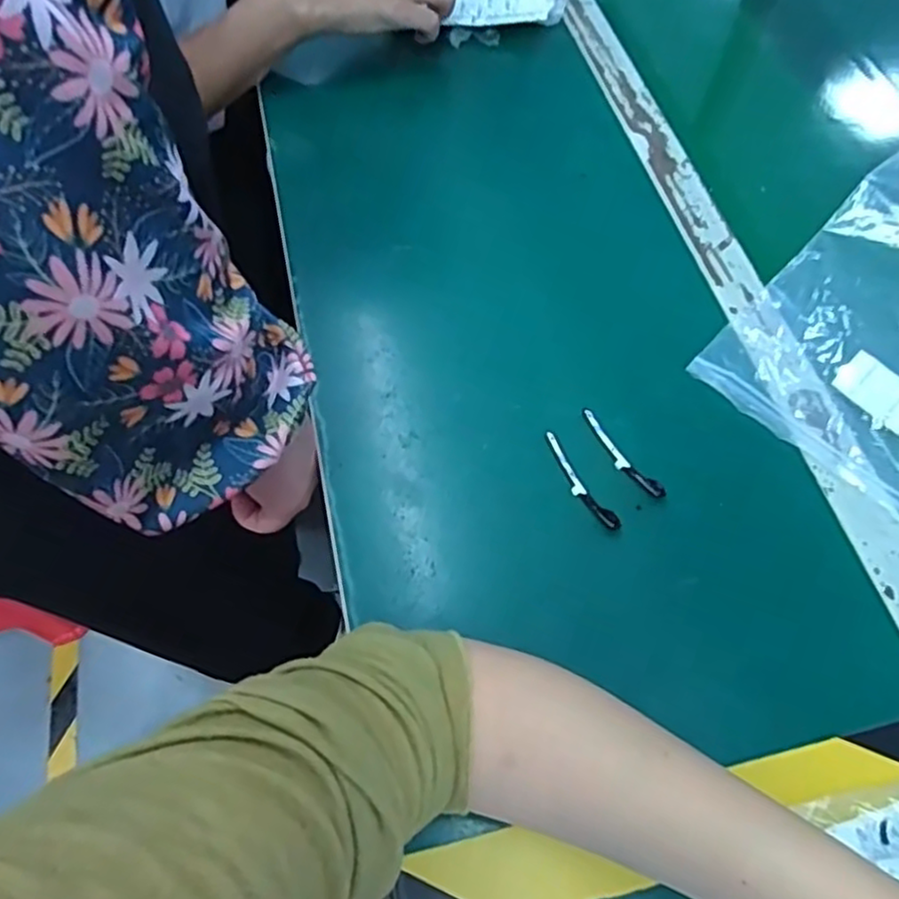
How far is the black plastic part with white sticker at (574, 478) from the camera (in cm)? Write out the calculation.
Edge pixels: (545, 432), (619, 530)
Actual size ~ 7.5 cm
Apparent size = sqrt((619 - 545)**2 + (530 - 432)**2) = 123 px
Focal length ~ 680 px
Depth = focal length * actual size / apparent size = 680 * 7.5 / 123 = 41.5 cm
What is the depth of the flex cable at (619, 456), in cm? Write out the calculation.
Edge pixels: (582, 413), (663, 498)
Actual size ~ 7.4 cm
Apparent size = sqrt((663 - 582)**2 + (498 - 413)**2) = 117 px
Depth = focal length * actual size / apparent size = 680 * 7.4 / 117 = 43.0 cm
